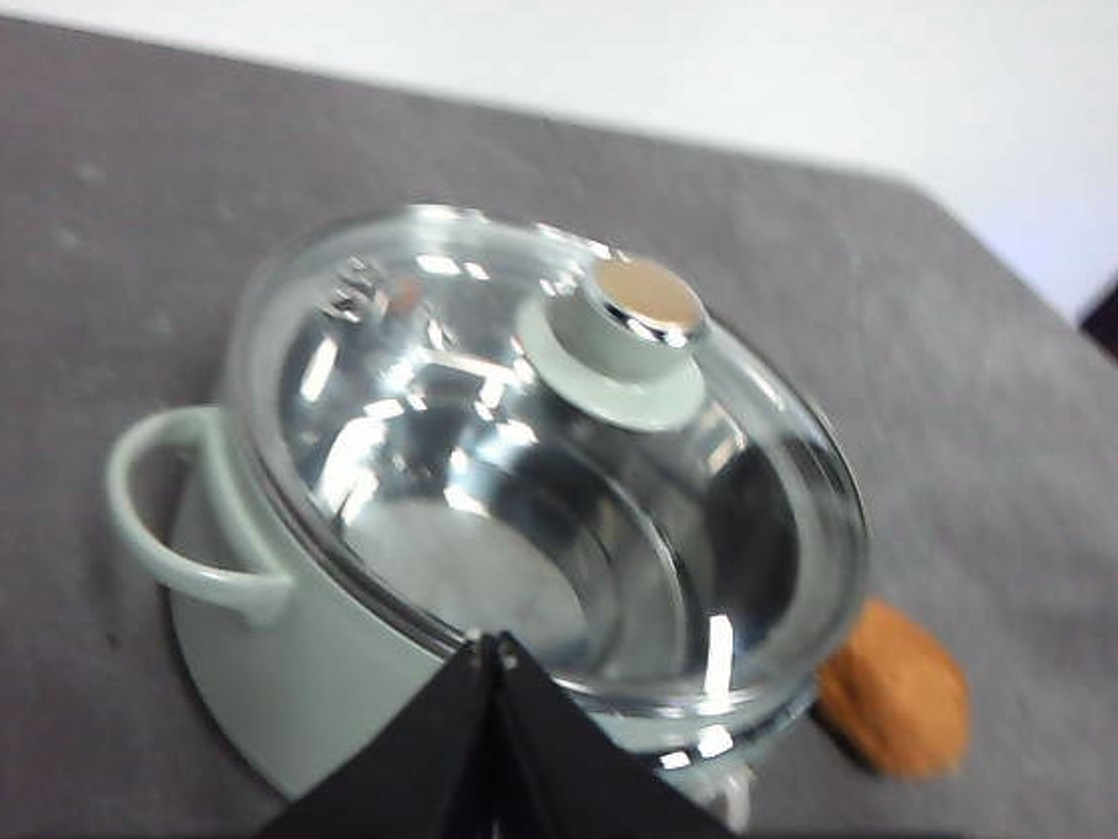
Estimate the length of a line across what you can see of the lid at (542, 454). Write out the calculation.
Actual size ≈ 23.0 cm
Edges: (233, 349), (864, 564)
Apparent size = √((864 - 233)² + (564 - 349)²) = 667 px
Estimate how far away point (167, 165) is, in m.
0.579
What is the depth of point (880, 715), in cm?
42.1
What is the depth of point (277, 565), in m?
0.258
